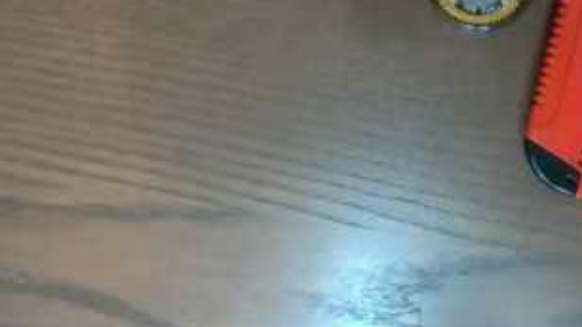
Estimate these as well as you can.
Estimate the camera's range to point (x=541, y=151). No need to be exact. Approximately 24 cm.
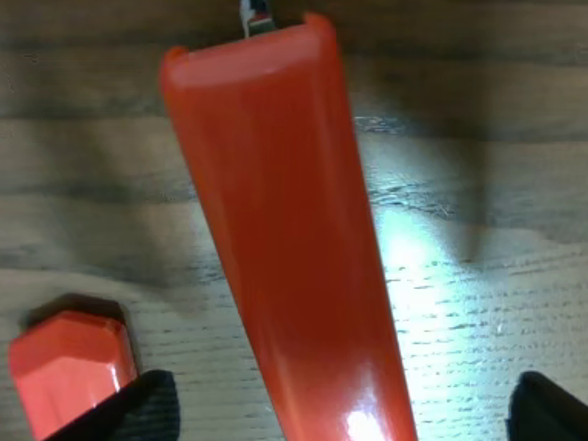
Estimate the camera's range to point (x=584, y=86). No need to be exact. Approximately 9 cm.
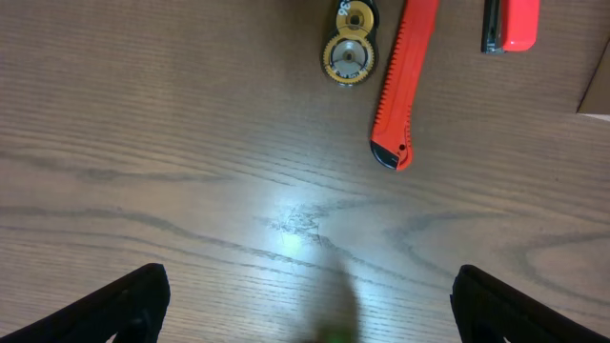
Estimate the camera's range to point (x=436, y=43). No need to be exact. Approximately 25 cm.
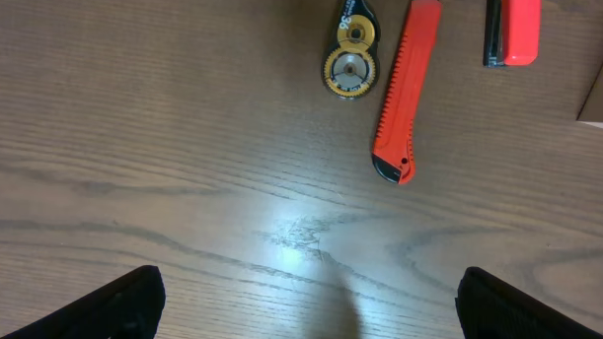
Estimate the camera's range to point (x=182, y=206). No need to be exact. Approximately 30 cm.
